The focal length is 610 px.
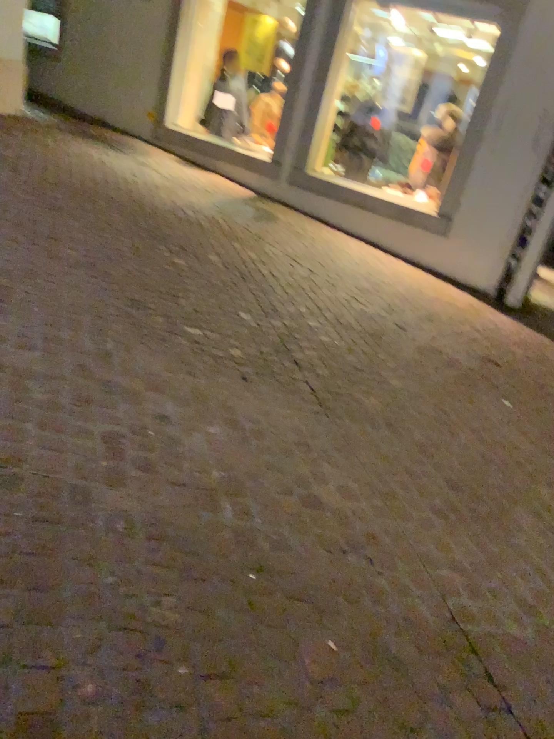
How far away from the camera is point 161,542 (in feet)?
5.99

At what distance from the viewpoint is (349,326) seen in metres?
4.40

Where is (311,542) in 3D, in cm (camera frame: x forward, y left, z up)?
(209, -12, -62)

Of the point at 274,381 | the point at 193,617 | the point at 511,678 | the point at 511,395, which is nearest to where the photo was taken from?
the point at 193,617

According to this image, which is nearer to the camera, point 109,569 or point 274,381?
point 109,569

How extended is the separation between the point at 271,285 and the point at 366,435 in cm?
195

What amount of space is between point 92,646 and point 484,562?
1.54m

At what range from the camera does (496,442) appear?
11.5 feet

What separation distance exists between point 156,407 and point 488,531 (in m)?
1.49

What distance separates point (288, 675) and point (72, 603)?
58 centimetres

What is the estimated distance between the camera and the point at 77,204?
4.64m

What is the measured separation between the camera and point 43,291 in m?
3.10

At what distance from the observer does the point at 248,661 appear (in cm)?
157

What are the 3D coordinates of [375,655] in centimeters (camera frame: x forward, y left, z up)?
(174, -28, -84)

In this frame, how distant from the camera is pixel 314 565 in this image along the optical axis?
6.53 ft

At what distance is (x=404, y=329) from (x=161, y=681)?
12.3 feet

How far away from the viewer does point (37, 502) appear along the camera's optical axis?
70.8 inches

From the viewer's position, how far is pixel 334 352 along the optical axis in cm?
385

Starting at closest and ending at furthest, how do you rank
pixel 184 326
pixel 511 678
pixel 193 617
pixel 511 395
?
pixel 193 617 < pixel 511 678 < pixel 184 326 < pixel 511 395

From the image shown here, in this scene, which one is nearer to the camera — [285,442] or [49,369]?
[49,369]

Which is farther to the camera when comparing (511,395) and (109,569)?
(511,395)

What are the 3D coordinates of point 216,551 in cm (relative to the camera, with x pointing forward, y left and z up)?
(188, 18, -58)

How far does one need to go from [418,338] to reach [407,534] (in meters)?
2.60
